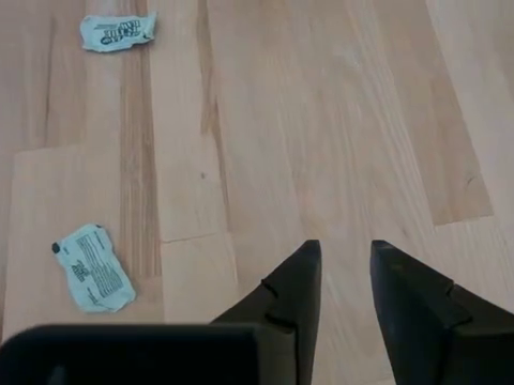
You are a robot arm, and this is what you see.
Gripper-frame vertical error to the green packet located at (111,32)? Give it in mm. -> up by 79 mm
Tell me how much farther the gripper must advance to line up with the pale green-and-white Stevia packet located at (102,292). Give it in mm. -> 82 mm
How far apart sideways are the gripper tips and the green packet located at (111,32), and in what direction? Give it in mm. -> left by 162 mm
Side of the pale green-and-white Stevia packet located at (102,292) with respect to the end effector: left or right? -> left
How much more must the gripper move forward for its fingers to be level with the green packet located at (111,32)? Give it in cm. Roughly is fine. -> 19 cm
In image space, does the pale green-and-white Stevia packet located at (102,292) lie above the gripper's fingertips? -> no
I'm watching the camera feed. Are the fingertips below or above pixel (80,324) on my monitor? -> above
